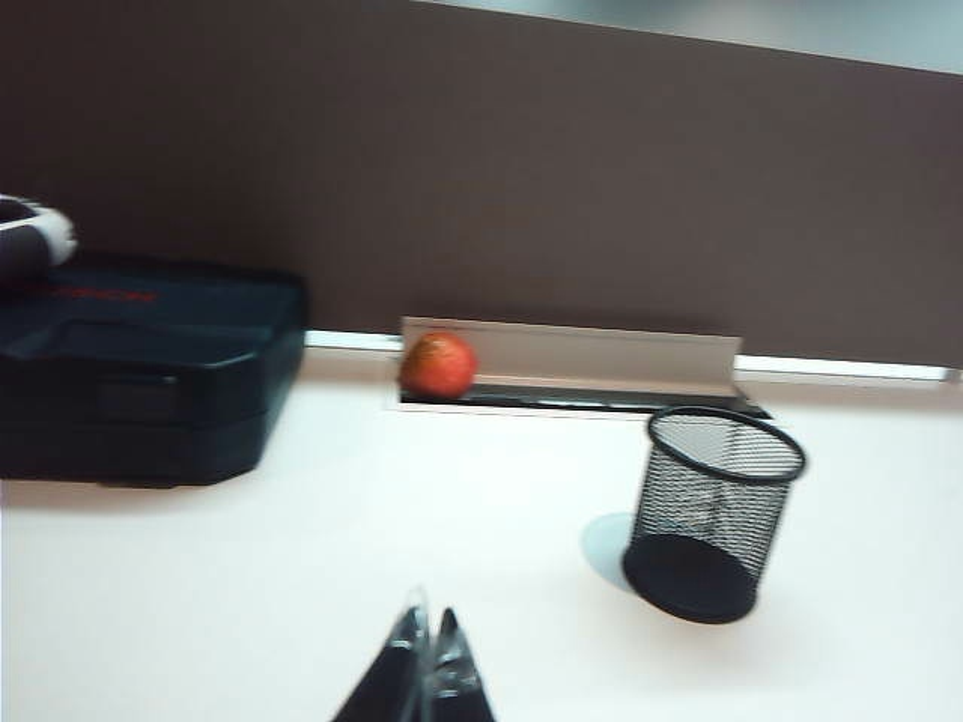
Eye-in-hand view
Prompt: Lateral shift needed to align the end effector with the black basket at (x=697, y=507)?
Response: Roughly 0.119 m right.

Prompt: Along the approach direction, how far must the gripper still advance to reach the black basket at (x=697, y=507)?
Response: Close to 0.228 m.

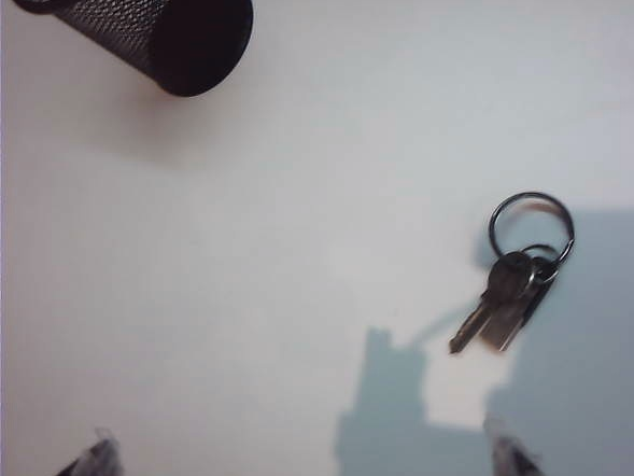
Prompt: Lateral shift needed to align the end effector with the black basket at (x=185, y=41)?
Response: Roughly 0.091 m left.

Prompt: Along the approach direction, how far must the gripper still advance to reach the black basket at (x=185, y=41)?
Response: Close to 0.242 m.

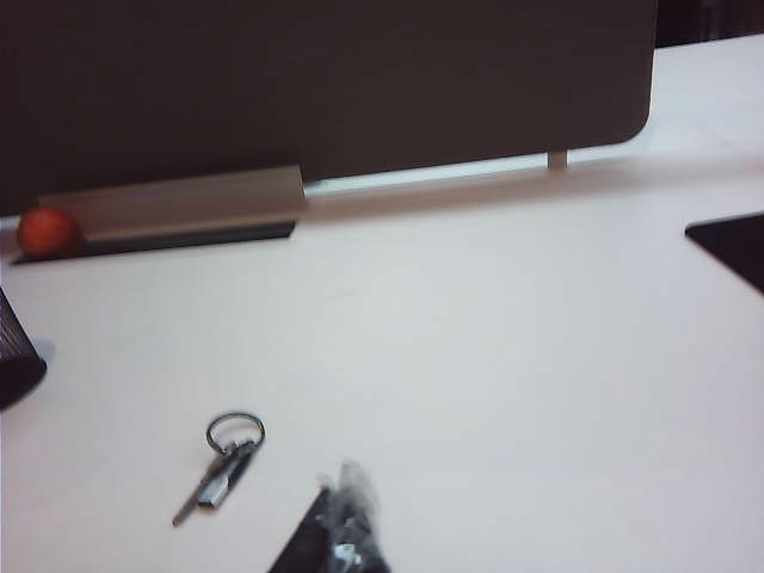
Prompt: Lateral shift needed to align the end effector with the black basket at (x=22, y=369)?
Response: Roughly 0.293 m left.

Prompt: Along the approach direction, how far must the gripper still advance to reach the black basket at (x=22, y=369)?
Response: Close to 0.271 m.

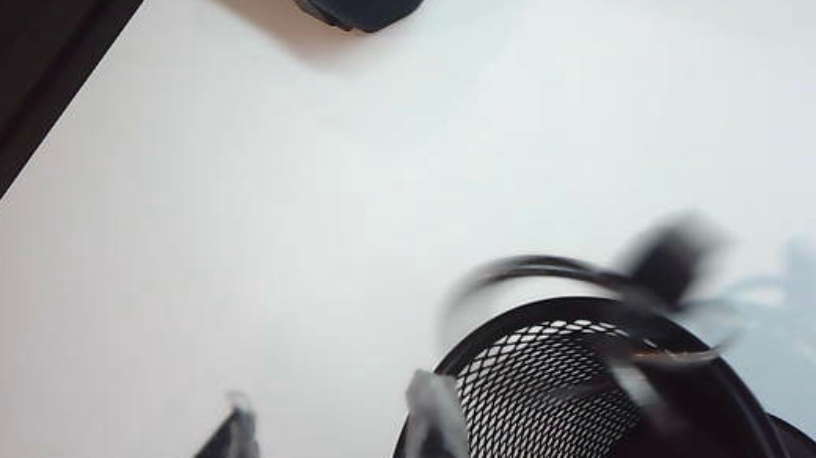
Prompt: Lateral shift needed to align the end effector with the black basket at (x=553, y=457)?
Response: Roughly 0.053 m right.

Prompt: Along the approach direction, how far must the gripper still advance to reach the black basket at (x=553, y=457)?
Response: Close to 0.071 m.

